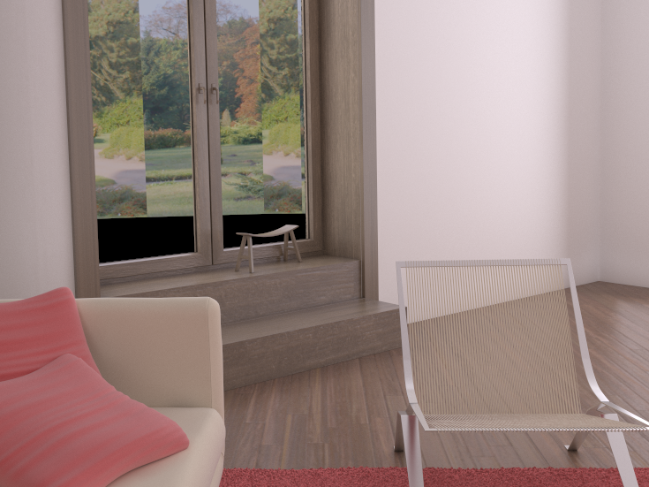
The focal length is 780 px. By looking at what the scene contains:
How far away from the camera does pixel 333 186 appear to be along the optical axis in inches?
204

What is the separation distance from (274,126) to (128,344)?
2.75 metres

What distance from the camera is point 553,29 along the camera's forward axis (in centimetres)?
617

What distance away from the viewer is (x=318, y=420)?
11.6 ft

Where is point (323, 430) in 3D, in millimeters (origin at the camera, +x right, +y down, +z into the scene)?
(-6, 805, 3414)

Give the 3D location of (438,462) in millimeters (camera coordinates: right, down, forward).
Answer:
(435, 840, 3077)

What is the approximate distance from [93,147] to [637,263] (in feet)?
15.4

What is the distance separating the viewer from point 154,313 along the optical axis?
2437 mm

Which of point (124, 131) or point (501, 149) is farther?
point (501, 149)

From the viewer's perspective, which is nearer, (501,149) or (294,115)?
(294,115)

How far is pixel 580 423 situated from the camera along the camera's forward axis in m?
2.50

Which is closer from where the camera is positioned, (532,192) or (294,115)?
(294,115)

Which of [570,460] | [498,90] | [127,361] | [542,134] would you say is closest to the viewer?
[127,361]

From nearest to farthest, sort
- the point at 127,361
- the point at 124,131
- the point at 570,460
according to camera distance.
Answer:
the point at 127,361
the point at 570,460
the point at 124,131

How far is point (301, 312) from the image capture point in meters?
4.65

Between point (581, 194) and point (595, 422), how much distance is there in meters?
4.39

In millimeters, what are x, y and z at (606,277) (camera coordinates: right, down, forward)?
(2389, 288, 6815)

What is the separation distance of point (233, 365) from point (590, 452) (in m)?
1.72

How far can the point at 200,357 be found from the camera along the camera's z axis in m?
2.45

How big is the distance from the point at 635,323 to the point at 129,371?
389 centimetres

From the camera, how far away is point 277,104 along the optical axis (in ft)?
16.3

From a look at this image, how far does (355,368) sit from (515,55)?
9.48 ft

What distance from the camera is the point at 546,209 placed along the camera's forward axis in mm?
6294
